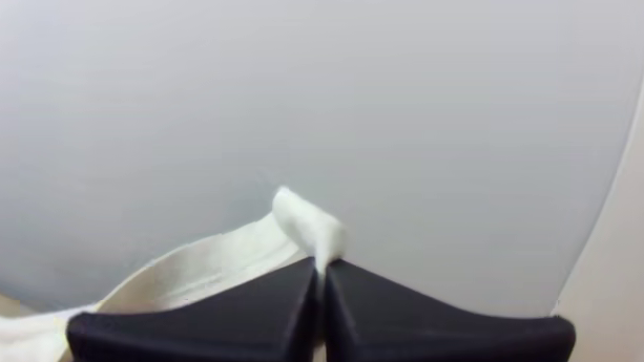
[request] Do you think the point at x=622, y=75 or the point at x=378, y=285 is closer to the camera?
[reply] Between the point at x=622, y=75 and the point at x=378, y=285, the lens is nearest to the point at x=378, y=285.
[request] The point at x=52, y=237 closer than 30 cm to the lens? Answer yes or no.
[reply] no
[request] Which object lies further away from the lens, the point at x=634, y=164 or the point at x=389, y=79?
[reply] Between the point at x=634, y=164 and the point at x=389, y=79, the object deeper in the scene is the point at x=634, y=164.
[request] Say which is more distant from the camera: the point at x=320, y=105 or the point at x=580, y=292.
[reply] Measured from the camera, the farther of the point at x=320, y=105 and the point at x=580, y=292 is the point at x=580, y=292.
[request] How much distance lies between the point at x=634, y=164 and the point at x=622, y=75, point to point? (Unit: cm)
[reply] The actual distance between the point at x=634, y=164 and the point at x=622, y=75 is close to 20.5 cm.
